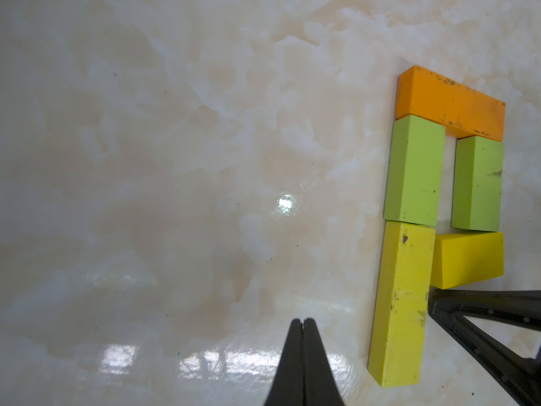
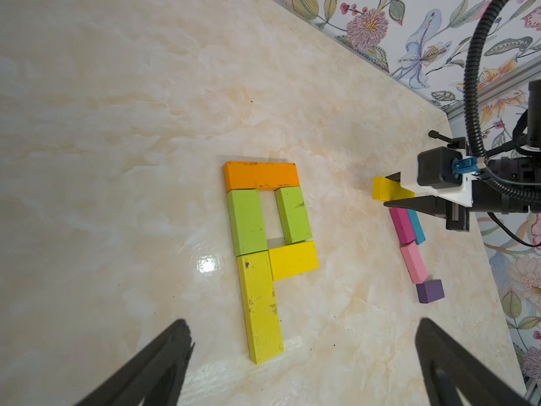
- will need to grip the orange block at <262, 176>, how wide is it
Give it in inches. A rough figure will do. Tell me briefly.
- Maybe 1in.
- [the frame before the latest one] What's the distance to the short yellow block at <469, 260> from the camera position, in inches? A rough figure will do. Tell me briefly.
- Roughly 6in.
